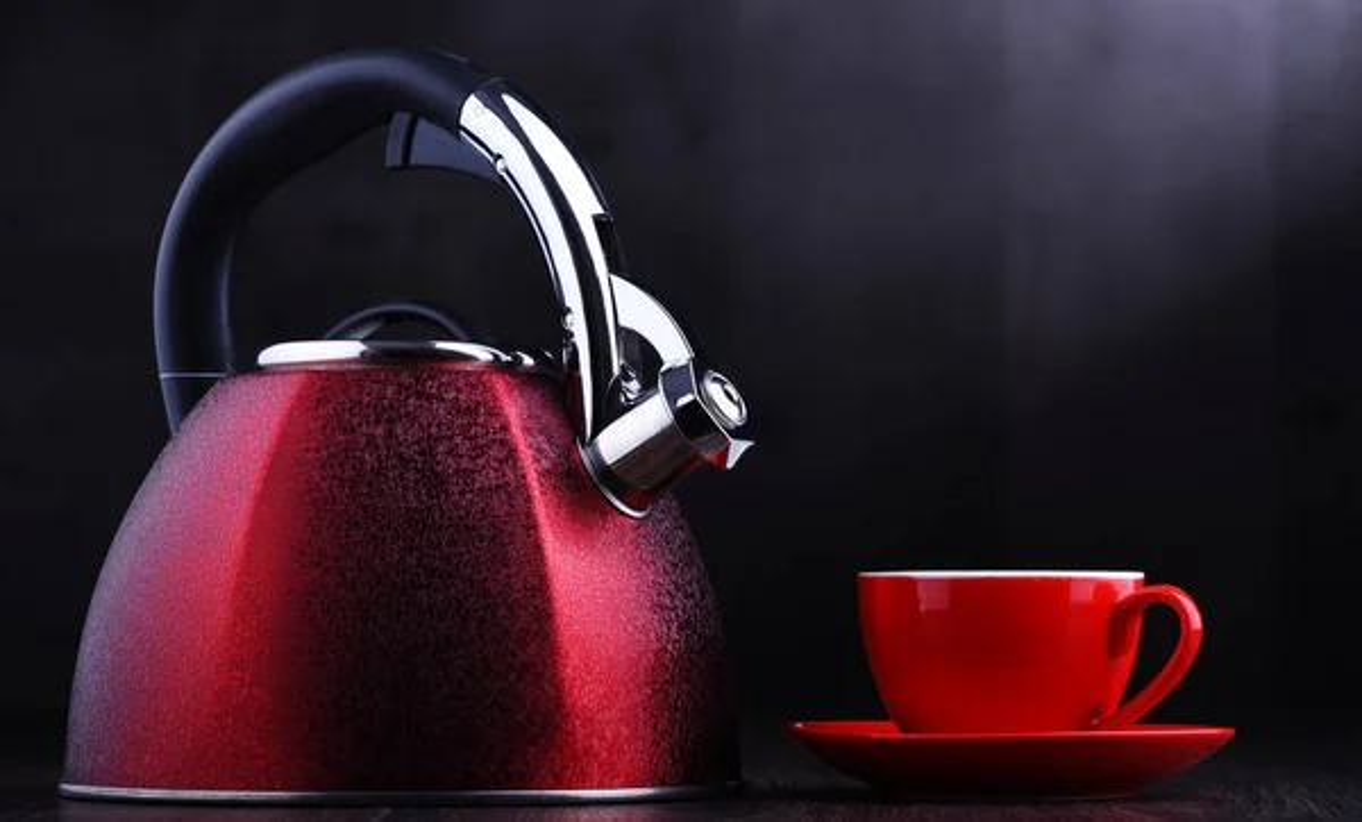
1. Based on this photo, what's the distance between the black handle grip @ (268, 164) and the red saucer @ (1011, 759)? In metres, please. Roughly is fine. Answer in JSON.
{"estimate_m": 0.36}
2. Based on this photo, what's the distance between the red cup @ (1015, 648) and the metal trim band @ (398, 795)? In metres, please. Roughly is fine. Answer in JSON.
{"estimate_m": 0.21}
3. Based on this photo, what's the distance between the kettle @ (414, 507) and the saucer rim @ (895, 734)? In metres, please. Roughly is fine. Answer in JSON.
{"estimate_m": 0.17}
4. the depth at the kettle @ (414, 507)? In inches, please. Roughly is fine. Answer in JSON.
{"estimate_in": 42}
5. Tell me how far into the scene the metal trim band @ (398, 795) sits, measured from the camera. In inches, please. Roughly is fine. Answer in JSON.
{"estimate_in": 41}
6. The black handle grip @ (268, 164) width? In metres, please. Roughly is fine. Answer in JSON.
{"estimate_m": 0.03}
